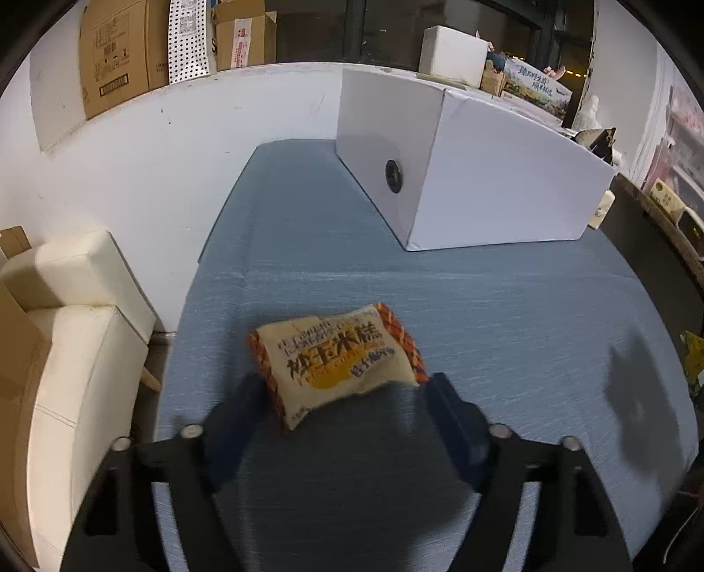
Of the pair the orange-edged snack packet @ 336,359 and pixel 272,282, the one farther out is pixel 272,282.
Measured from the camera, the closer of pixel 225,440 and pixel 332,246 is pixel 225,440.
Seen from the camera, of pixel 393,113 and pixel 503,225 the further one is pixel 503,225.
Along the camera's viewing axis, pixel 260,301 is 15.5 cm out.
Looking through the camera, pixel 443,363 is about 13.9 cm away.
